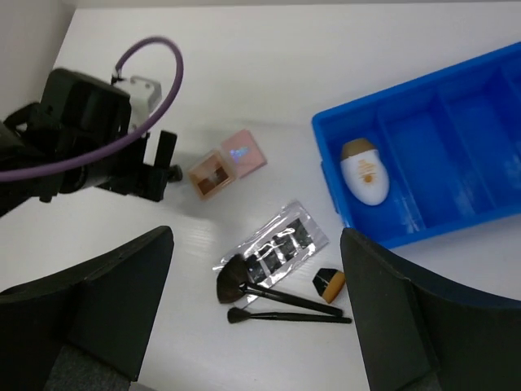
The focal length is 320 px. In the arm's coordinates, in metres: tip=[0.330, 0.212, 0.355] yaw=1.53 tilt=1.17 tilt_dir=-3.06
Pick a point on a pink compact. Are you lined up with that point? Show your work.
Pink compact: at (241, 148)
Going straight down, the gripper lands at: (327, 269)
Offset right in the image ≈ -0.134 m
Offset up in the image ≈ 0.200 m
Image right, in the arm's axes = (cos(yaw), sin(yaw)) = (cos(1.53), sin(1.53)) = (0.041, 0.999)
Image up, in the arm's axes = (-sin(yaw), cos(yaw)) = (-0.999, 0.041)
Move = offset right × image right + offset up × image up = -0.134 × (0.041, 0.999) + 0.200 × (-0.999, 0.041) = (-0.205, -0.126) m
New position = tip + move = (0.330, 0.212) + (-0.205, -0.126) = (0.125, 0.086) m
Distance to move = √((-0.205)² + (-0.126)²) = 0.241 m
Lined up (within 0.02 m)? 0.241 ≥ 0.02, so no
